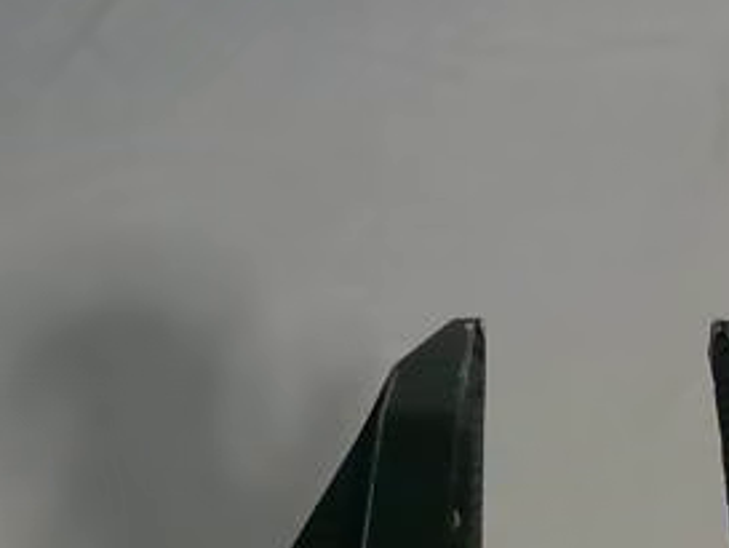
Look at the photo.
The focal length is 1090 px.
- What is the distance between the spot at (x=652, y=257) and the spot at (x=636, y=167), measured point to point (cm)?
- 3.8cm
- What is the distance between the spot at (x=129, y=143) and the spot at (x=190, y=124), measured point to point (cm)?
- 2.2cm
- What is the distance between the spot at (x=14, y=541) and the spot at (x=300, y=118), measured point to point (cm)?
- 16.8cm
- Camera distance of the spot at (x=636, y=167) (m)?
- 0.381m
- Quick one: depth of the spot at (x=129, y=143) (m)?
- 0.405m
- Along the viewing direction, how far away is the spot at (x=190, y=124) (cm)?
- 40.7cm
